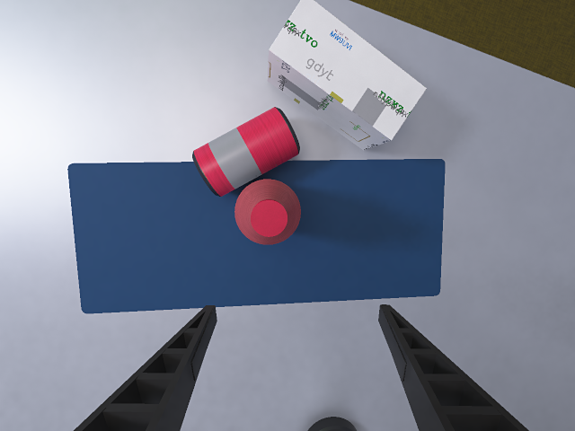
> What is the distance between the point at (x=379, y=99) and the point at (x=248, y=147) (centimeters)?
15.5cm
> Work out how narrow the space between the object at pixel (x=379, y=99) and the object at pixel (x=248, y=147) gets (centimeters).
3.0cm
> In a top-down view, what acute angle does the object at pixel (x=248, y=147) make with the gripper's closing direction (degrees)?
28 deg
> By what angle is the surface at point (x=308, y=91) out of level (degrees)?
90 deg
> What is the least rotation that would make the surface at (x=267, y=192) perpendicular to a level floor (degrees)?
29 deg
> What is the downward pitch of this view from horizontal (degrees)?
82 deg
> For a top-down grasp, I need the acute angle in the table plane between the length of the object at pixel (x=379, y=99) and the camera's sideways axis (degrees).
34 deg
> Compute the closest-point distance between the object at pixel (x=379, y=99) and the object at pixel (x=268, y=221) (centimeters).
10.7cm
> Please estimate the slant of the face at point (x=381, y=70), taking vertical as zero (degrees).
90 deg
